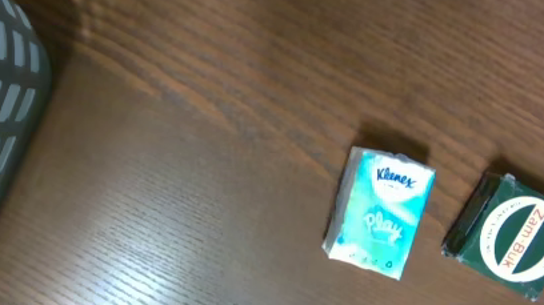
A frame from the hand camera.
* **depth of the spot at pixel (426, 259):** 12.4 in
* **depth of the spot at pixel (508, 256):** 11.5 in
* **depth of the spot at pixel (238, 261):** 12.1 in
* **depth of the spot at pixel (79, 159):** 11.8 in
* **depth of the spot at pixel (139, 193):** 11.9 in
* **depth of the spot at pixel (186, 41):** 11.9 in
